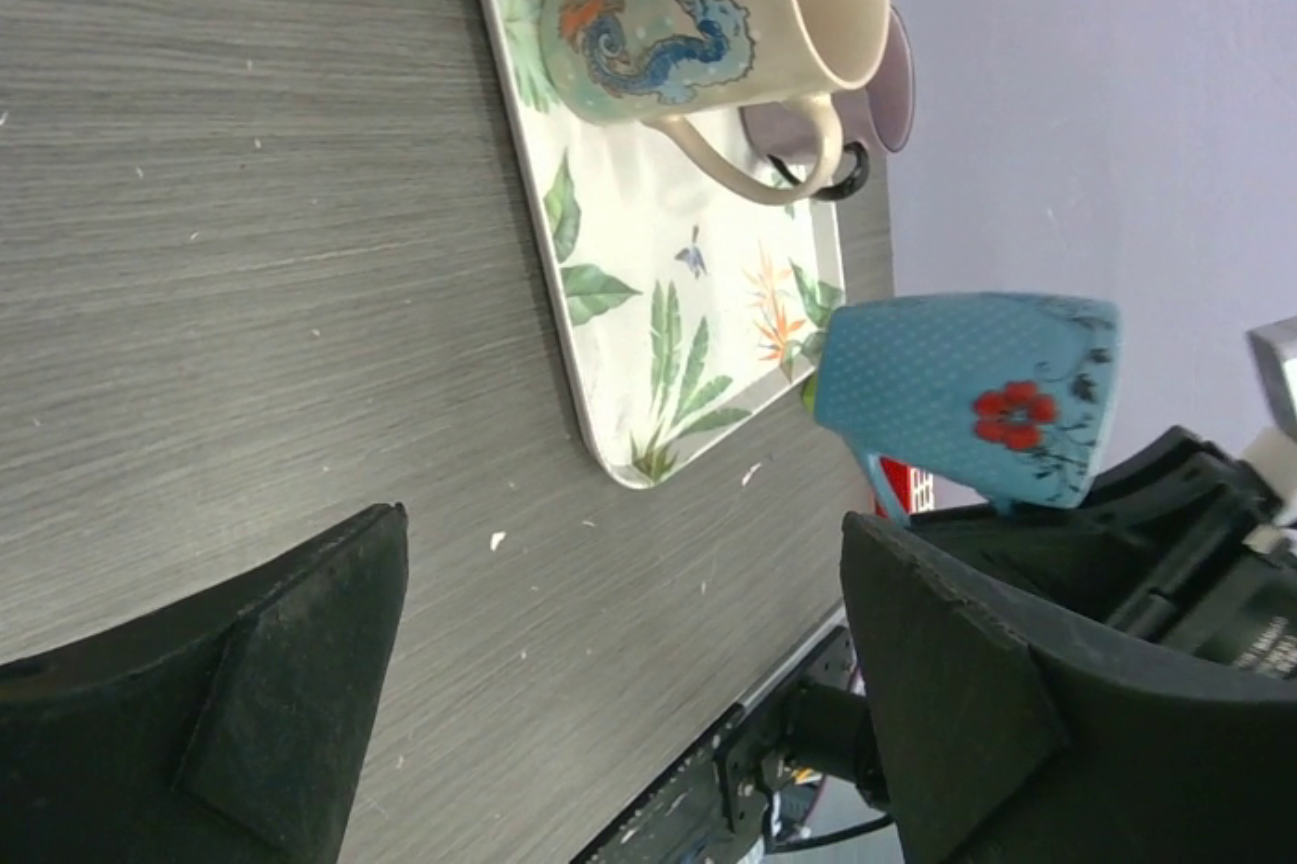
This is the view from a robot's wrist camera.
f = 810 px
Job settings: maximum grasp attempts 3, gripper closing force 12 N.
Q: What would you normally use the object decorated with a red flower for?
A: Drinking hot beverages
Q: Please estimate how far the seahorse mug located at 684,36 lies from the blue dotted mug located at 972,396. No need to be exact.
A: 18 centimeters
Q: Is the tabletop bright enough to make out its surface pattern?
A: Yes, it's well lit
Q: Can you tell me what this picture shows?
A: A wrist camera view looks past dark gripper fingers at a grey wood-grain table with a leaf-patterned tray and mugs, while another black gripper holds a mug at the right.
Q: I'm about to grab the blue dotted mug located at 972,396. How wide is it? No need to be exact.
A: 7 centimeters
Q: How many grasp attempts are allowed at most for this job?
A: 3 attempts
